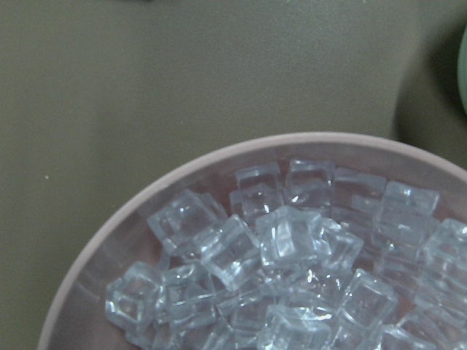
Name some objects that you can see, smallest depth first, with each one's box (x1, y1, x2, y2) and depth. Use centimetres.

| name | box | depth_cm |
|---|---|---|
| pink bowl | [38, 133, 467, 350] | 13.7 |
| clear plastic ice cube | [382, 181, 440, 216] | 14.6 |
| clear plastic ice cube | [105, 262, 162, 332] | 15.6 |
| clear plastic ice cube | [332, 167, 387, 213] | 15.7 |
| clear plastic ice cube | [201, 215, 260, 290] | 15.7 |
| clear plastic ice cube | [162, 263, 217, 329] | 16.1 |

